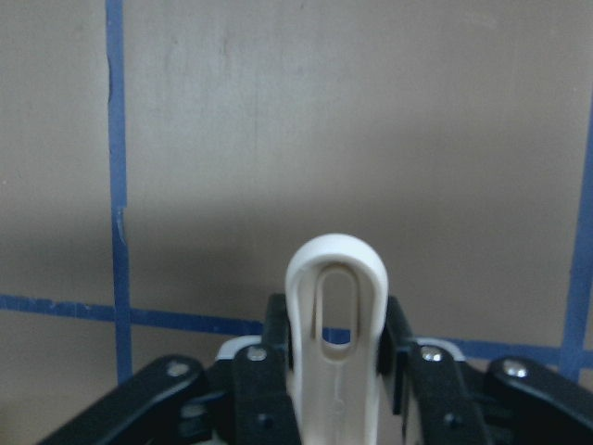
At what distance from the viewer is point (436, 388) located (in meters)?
0.09

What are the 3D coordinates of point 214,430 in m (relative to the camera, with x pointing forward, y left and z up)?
(0.105, 0.021, -0.051)

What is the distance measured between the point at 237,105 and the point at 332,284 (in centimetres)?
10.7

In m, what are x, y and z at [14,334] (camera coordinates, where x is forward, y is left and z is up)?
(0.269, 0.180, -0.071)

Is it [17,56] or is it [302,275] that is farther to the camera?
[17,56]

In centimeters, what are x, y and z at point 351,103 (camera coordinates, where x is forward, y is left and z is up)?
(21.5, -2.6, 5.9)

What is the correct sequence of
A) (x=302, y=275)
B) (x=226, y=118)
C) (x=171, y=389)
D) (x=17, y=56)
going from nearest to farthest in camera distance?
(x=171, y=389), (x=302, y=275), (x=226, y=118), (x=17, y=56)

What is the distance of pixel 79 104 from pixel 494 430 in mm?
253

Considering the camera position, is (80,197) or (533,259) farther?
(80,197)

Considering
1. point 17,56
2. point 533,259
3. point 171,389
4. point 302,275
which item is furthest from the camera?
point 17,56

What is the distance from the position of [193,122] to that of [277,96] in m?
0.05

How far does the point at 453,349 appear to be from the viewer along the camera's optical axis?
11.4 cm

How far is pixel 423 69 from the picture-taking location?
0.21 m

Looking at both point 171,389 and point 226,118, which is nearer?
point 171,389

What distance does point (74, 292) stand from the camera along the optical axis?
25.8cm

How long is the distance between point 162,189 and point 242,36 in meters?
0.09

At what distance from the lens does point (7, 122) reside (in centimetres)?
25.5

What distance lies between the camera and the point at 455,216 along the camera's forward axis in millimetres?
211

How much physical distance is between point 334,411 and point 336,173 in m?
0.11

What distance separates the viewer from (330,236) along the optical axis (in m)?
0.14

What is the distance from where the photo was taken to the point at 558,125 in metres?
0.20

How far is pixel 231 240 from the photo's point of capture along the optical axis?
235mm

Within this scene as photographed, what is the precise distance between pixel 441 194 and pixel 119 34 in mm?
193
